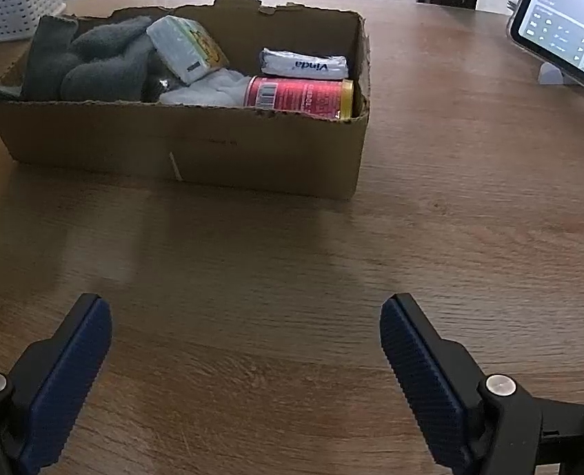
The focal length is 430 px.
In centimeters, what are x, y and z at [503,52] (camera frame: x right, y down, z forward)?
(22.5, -18.2, 37.2)

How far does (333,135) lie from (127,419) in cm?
17.1

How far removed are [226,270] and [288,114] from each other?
8.8 cm

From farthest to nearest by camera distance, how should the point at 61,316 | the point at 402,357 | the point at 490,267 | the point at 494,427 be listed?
the point at 490,267, the point at 61,316, the point at 402,357, the point at 494,427

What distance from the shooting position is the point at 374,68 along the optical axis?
0.35 m

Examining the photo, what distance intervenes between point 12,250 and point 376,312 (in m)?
0.22

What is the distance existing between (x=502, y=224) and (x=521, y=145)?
0.09m

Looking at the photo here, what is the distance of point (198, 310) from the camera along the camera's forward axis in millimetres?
211

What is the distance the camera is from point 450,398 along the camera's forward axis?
0.258ft

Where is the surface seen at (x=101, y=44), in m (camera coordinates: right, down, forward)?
(-0.125, -0.125, 0.239)

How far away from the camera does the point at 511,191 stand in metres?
0.26

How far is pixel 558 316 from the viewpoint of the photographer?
204 millimetres

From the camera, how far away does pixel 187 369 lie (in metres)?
0.19

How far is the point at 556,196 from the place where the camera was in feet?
0.84

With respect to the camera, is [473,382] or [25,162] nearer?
[473,382]

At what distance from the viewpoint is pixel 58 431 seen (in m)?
0.07

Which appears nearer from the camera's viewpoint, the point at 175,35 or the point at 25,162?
the point at 175,35

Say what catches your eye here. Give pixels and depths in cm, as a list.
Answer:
- cardboard box (183, 146): 23.1 cm
- wooden table (287, 284): 22.2 cm
